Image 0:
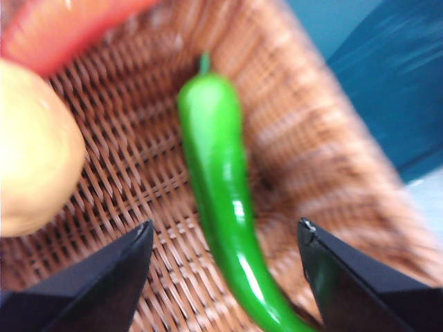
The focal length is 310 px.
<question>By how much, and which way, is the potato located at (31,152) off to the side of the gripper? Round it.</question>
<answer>left 7 centimeters</answer>
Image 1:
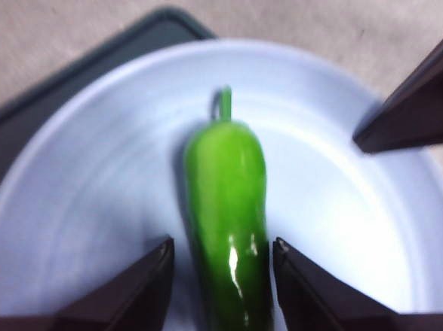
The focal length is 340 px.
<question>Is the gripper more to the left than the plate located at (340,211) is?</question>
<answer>yes</answer>
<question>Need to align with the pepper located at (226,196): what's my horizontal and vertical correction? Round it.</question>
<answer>right 0 centimeters and up 2 centimeters</answer>
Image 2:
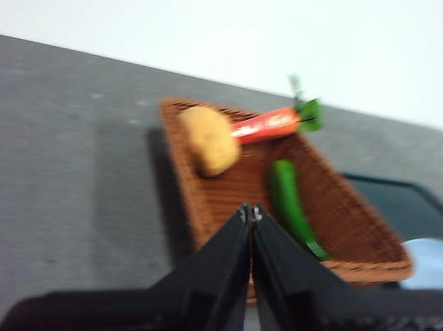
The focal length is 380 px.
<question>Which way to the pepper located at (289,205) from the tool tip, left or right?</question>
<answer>right</answer>
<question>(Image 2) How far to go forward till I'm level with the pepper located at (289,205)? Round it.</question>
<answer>22 centimeters</answer>
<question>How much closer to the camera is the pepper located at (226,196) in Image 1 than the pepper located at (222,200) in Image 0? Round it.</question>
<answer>2 centimeters</answer>
